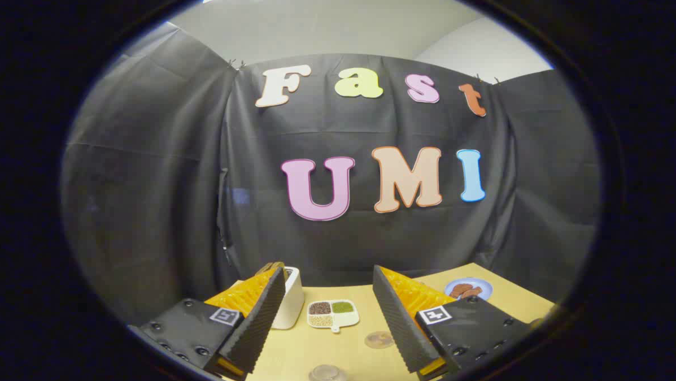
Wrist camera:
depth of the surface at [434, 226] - 80 cm
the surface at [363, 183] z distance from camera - 79 cm
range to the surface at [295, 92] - 79 cm
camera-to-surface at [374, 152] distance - 80 cm
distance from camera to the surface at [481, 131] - 83 cm
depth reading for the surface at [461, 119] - 83 cm
